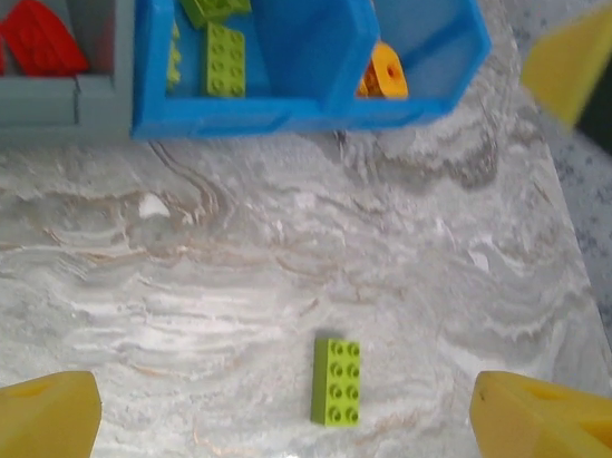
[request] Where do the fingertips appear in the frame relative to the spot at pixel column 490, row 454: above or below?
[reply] above
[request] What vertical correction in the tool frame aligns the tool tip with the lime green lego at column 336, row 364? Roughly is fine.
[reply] down 164 millimeters
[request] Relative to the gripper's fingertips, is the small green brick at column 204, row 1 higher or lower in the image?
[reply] higher
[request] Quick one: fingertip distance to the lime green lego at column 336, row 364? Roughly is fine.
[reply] 253 millimeters
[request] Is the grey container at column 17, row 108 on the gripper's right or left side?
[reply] left
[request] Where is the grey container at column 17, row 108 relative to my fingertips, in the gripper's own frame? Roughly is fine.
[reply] left 143 millimeters, then up 31 millimeters, then forward 167 millimeters
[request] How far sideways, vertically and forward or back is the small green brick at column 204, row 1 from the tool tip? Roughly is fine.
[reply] left 64 millimeters, then up 88 millimeters, then forward 323 millimeters
